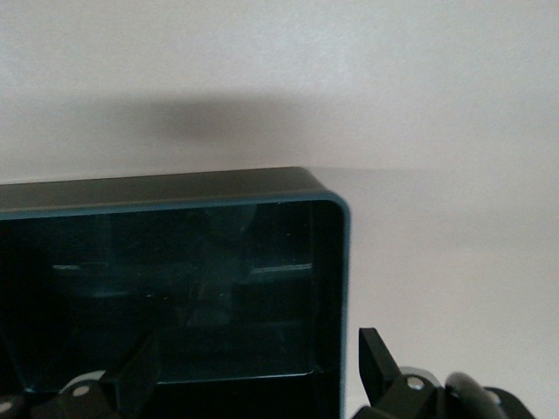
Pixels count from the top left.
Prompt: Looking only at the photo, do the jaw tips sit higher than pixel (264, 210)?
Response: No.

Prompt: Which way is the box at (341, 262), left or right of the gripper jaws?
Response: Confirmed: right.

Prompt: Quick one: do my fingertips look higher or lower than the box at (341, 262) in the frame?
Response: The fingertips are lower in the frame.

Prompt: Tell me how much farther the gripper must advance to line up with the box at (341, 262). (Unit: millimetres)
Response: 55 mm in the pointing direction.

